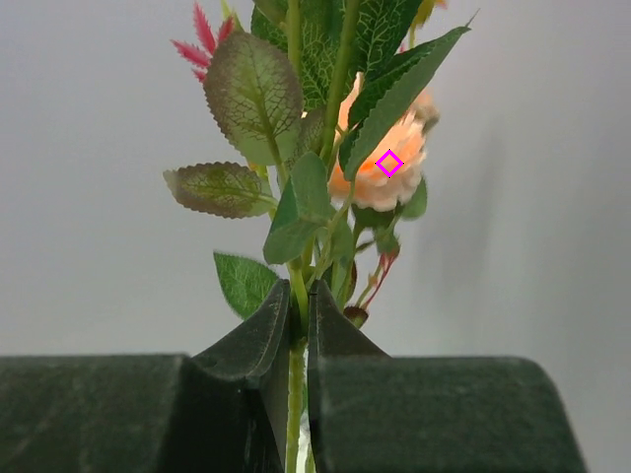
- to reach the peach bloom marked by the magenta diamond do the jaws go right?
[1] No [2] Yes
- 2
